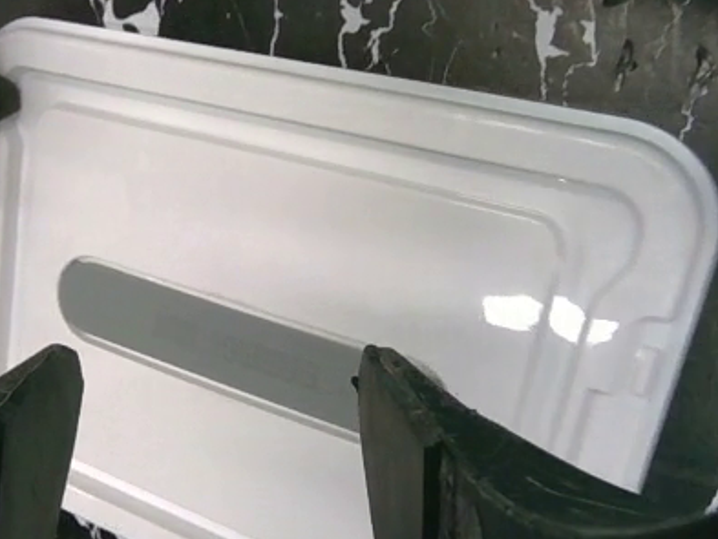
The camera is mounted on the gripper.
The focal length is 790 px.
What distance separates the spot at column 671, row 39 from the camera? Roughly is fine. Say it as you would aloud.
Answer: twenty-five centimetres
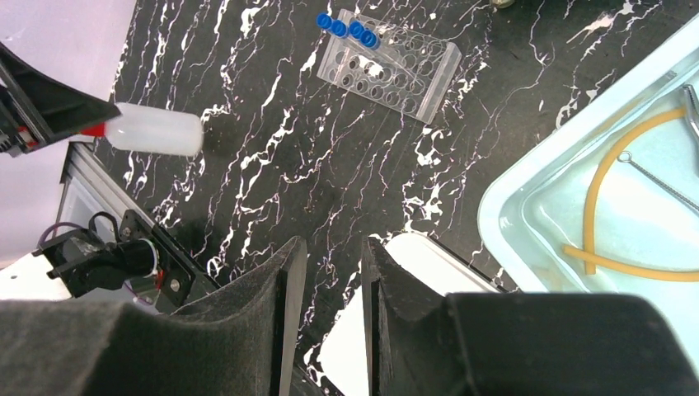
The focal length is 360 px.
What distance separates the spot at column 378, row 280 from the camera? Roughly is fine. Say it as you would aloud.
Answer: ten centimetres
